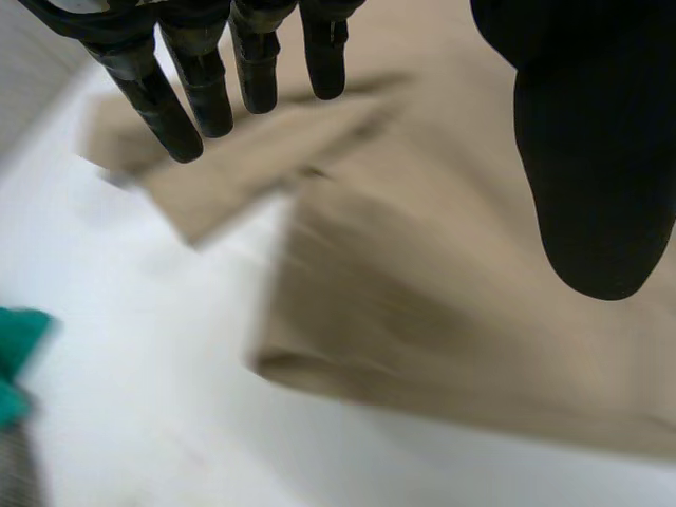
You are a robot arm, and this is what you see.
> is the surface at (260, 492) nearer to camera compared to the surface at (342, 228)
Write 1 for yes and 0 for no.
1
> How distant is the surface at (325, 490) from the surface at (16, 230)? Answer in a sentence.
The straight-line distance between the surface at (16, 230) and the surface at (325, 490) is 476 millimeters.
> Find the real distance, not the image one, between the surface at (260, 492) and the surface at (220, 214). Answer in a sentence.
The vector from the surface at (260, 492) to the surface at (220, 214) has a length of 199 millimeters.
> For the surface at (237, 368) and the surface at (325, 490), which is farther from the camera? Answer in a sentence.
As for the surface at (237, 368) and the surface at (325, 490), the farther away is the surface at (237, 368).
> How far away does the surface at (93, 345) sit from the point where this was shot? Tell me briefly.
The surface at (93, 345) sits 322 millimeters from the camera.
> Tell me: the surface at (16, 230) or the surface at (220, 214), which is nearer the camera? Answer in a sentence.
Looking at the surface at (16, 230) and the surface at (220, 214), what sits nearer the lens is the surface at (220, 214).
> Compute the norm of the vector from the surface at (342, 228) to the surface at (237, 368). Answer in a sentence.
The segment joining the surface at (342, 228) and the surface at (237, 368) has a length of 110 millimeters.
